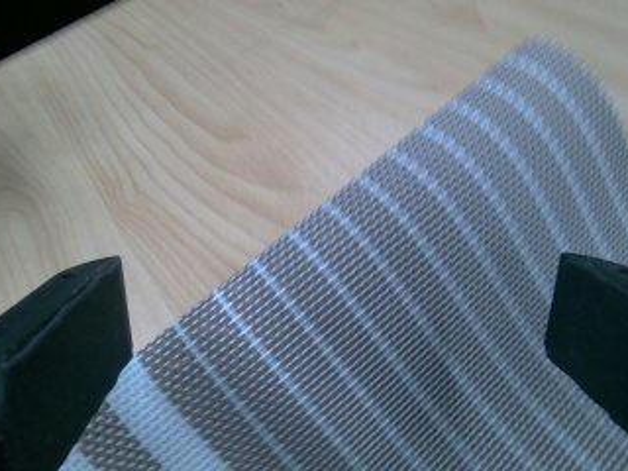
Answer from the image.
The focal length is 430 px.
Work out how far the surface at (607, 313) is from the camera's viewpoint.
around 3.1 inches

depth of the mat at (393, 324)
around 4.9 inches

